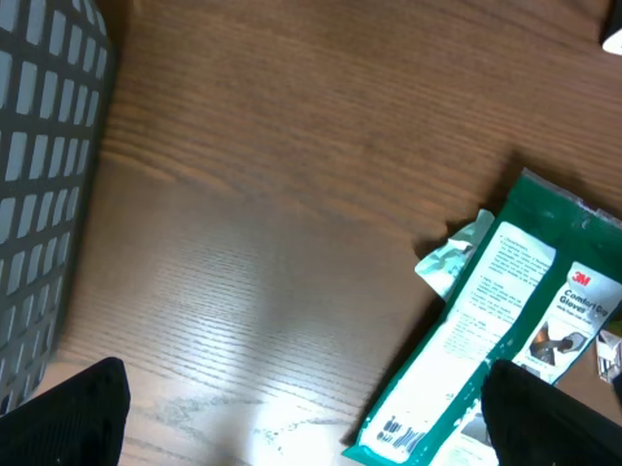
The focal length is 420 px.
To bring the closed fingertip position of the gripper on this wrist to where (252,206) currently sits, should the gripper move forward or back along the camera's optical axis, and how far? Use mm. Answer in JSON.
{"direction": "forward", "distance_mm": 276}

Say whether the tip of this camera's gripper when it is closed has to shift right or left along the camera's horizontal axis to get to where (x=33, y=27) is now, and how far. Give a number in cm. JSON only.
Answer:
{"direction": "left", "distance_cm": 13.9}

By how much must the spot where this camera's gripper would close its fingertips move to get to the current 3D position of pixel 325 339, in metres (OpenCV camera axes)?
(0.017, 0.066, 0.297)

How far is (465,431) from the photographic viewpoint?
0.387 meters

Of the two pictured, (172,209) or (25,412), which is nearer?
(25,412)

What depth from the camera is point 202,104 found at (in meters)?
0.356

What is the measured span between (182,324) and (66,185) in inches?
6.21

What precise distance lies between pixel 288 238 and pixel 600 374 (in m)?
0.324

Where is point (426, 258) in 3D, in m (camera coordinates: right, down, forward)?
(0.100, 0.022, 0.369)

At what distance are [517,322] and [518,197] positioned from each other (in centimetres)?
10.4

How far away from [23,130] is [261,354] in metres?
0.263

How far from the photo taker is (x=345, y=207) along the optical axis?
1.228ft

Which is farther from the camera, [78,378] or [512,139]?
[512,139]

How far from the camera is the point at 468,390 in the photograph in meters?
0.370

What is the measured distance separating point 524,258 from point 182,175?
29.4 cm

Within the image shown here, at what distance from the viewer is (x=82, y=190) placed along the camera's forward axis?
13.24 inches

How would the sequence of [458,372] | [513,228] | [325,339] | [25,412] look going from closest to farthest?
[25,412] → [513,228] → [458,372] → [325,339]

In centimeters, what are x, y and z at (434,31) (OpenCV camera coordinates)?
(10.4, -17.0, 35.6)

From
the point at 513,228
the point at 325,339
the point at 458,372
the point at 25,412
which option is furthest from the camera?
the point at 325,339

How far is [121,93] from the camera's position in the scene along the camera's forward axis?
1.154ft

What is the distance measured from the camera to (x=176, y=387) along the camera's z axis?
394 millimetres

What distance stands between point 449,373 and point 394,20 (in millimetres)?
305

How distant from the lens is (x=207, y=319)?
38.5cm

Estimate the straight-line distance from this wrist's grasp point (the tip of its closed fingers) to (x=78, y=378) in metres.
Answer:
0.045

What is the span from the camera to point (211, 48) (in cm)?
35.0

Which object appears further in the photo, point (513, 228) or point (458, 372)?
point (458, 372)

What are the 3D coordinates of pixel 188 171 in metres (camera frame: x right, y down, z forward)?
(-0.107, -0.054, 0.364)
